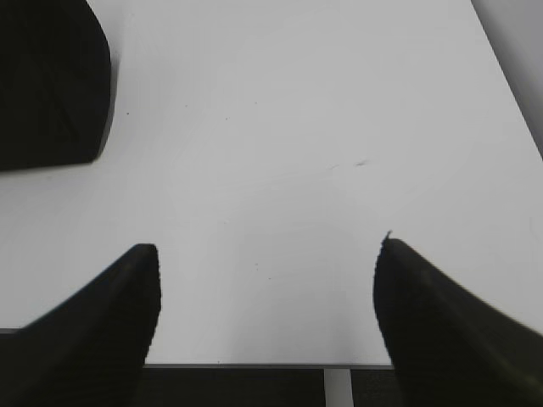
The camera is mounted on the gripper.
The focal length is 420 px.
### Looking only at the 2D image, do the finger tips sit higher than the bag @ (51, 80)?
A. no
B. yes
A. no

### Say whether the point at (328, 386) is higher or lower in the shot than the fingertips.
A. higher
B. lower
B. lower

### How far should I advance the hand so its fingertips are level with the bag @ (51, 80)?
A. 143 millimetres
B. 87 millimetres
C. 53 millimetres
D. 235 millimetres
D. 235 millimetres

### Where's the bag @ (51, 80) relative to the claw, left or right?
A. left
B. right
A. left

